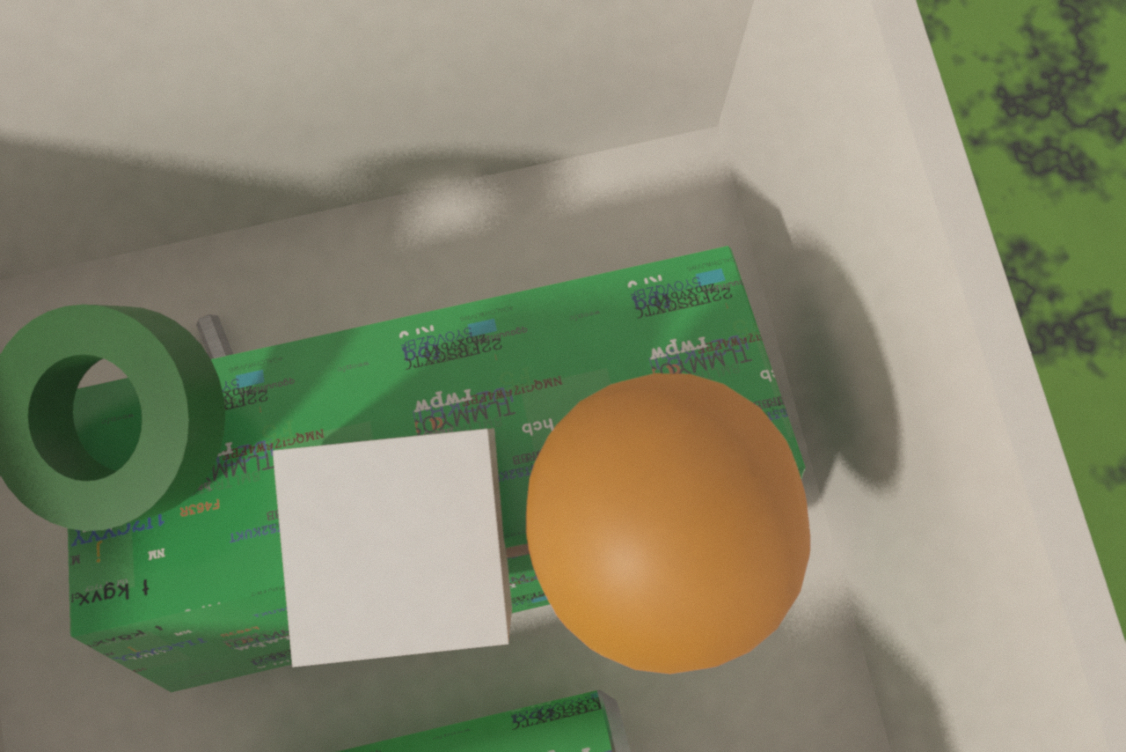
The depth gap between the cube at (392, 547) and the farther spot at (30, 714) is 0.114 m.
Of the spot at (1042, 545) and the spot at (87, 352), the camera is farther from the spot at (87, 352).
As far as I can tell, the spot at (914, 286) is 0.264 m from the camera.
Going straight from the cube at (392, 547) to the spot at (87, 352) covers 0.095 m.
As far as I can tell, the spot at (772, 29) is 0.330 m from the camera.
